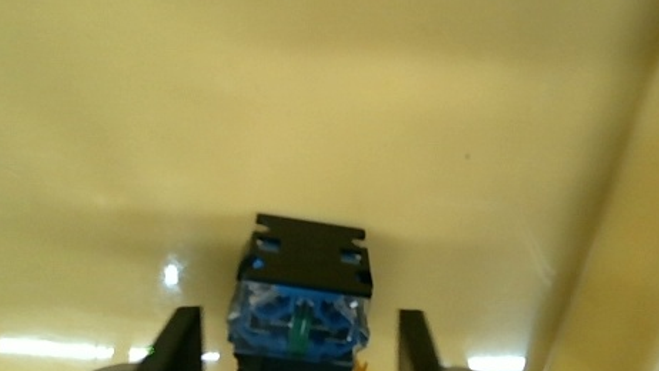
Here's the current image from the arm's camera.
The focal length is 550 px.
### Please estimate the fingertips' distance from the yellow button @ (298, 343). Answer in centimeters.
The gap is 1.8 centimeters.

